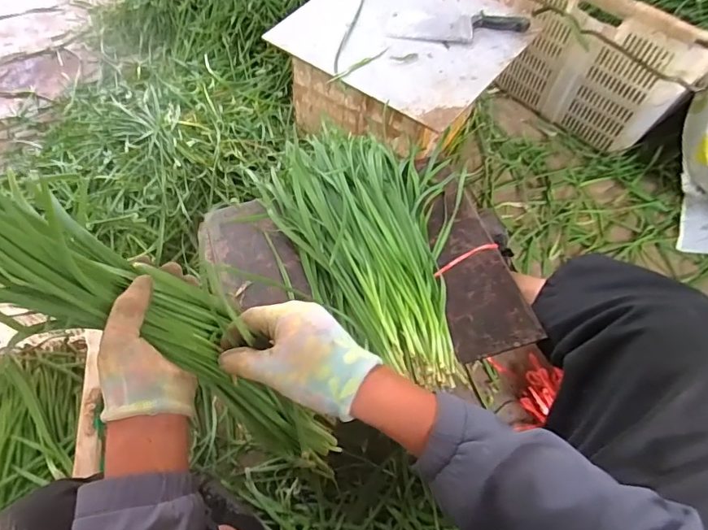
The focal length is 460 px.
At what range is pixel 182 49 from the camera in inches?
51.67

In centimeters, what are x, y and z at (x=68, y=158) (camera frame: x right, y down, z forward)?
(-70.3, -26.3, 107.0)

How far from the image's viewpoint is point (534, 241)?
110.8 cm

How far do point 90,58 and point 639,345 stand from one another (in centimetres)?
159.7

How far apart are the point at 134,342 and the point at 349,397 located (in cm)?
17.5

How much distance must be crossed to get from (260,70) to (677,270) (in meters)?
1.128

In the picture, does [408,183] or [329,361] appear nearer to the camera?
[329,361]

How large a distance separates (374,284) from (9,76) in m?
1.469

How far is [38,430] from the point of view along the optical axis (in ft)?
2.226

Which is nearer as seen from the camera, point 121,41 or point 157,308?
point 157,308

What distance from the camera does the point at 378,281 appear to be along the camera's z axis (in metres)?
0.648

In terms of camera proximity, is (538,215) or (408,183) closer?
(408,183)

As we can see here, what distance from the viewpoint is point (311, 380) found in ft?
1.161

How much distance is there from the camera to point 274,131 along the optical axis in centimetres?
120.1

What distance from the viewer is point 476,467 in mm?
342

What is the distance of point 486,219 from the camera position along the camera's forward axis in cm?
107.5

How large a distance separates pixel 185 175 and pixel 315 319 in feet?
2.639

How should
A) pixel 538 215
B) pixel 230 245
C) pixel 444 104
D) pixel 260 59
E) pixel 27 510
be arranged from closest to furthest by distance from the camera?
pixel 27 510 → pixel 230 245 → pixel 444 104 → pixel 538 215 → pixel 260 59

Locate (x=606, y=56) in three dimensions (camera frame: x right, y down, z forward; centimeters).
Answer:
(50.8, -42.6, 101.0)

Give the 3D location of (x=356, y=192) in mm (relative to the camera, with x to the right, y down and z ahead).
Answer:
(1, -114, 732)

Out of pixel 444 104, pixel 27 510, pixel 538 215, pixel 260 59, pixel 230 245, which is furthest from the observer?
pixel 260 59

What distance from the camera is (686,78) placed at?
945mm

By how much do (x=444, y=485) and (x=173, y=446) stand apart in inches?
8.44
